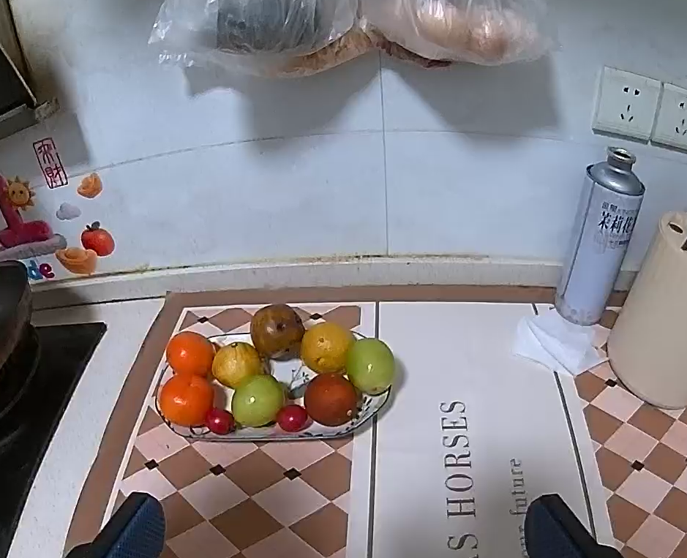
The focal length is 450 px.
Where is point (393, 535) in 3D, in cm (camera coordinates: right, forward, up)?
(4.7, 36.1, -23.1)

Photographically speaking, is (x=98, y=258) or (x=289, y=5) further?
(x=98, y=258)

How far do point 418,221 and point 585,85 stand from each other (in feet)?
0.942

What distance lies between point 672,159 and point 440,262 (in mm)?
370

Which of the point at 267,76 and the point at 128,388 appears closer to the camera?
the point at 267,76

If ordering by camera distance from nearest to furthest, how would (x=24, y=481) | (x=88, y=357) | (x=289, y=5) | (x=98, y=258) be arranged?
(x=289, y=5) < (x=24, y=481) < (x=88, y=357) < (x=98, y=258)

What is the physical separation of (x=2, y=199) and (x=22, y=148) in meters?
0.112

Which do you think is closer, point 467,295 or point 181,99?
point 181,99

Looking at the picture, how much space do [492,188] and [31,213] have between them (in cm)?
68.4

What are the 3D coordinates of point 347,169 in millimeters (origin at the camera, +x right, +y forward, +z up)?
(4, 555, 138)

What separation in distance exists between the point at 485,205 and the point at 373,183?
0.487 feet

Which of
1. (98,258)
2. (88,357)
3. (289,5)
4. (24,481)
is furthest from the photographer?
(98,258)

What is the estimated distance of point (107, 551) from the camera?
0.243 feet

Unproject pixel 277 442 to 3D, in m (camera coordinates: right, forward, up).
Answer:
(-0.071, 0.453, -0.171)

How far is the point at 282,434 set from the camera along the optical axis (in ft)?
1.474

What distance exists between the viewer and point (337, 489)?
0.404 meters

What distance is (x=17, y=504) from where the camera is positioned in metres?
0.386

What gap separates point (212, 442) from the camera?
458 millimetres

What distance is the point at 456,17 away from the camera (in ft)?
1.102

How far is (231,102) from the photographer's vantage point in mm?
502

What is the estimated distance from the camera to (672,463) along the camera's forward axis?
37.7 centimetres

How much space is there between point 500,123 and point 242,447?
1.560ft

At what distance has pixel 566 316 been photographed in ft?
1.860
